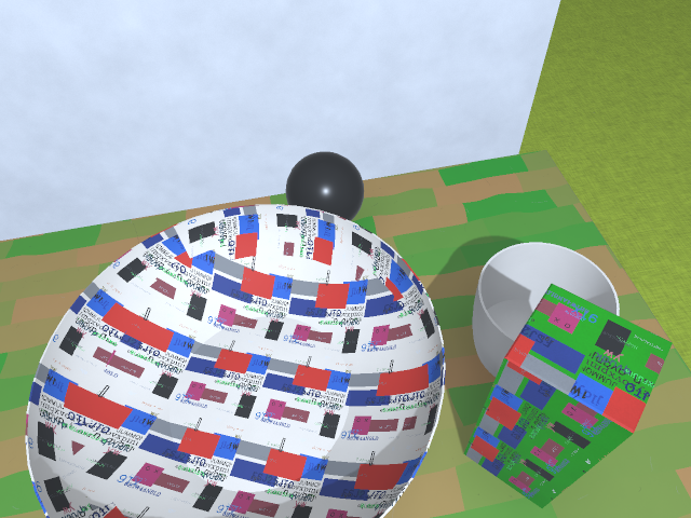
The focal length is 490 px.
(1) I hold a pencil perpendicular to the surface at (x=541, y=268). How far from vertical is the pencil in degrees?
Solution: 87
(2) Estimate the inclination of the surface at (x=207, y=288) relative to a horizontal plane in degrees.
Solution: 38
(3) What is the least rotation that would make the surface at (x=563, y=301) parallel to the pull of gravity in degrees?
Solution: 90
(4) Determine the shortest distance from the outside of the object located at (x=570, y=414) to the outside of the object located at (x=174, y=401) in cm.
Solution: 2.0
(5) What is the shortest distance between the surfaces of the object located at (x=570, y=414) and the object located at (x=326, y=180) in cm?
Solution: 17.6
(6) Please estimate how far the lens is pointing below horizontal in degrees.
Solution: 52
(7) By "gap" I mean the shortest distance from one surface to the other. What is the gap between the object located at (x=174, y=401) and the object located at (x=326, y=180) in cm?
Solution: 2.3
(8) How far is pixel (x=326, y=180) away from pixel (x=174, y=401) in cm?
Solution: 19.7
